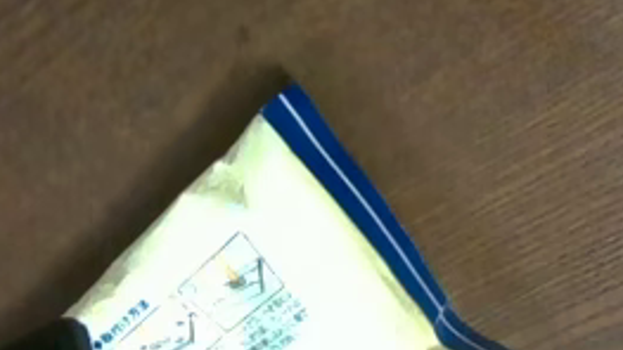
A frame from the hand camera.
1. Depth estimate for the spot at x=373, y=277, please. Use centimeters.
Around 21.3 centimeters
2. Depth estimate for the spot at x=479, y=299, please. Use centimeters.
Around 23.3 centimeters
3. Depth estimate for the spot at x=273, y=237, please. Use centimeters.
Around 21.3 centimeters
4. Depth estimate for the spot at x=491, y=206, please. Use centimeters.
Around 22.2 centimeters
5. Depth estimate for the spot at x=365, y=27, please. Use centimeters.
Around 21.4 centimeters
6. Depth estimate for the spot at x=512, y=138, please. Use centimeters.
Around 21.3 centimeters
